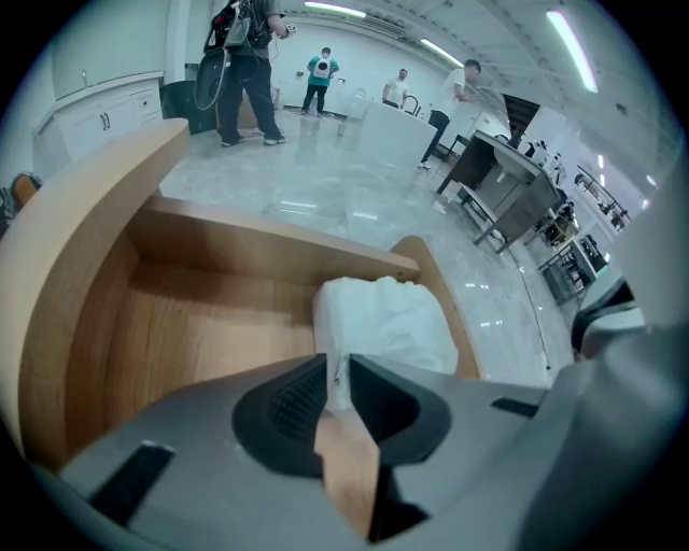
Has the spot at pixel (257, 260) got more than 6 cm of space between it and the camera?
[A] Yes [B] No
-> [A]
The spot at pixel (221, 366) — depth?
[A] 17 cm [B] 10 cm [C] 6 cm
-> [B]
Estimate the true distance between the spot at pixel (347, 308) and the spot at pixel (257, 260).
[A] 14 cm [B] 5 cm [C] 3 cm [D] 8 cm
-> [D]
